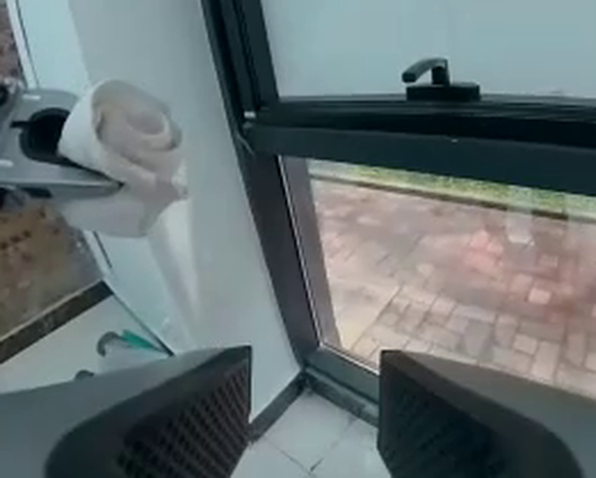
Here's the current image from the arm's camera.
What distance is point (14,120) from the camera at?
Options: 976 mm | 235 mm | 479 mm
235 mm
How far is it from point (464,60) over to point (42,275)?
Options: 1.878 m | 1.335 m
1.878 m
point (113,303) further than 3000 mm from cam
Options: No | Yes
No
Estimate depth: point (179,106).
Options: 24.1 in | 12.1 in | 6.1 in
24.1 in
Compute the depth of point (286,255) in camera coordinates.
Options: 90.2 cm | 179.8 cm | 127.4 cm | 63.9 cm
90.2 cm
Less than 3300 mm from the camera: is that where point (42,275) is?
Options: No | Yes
Yes
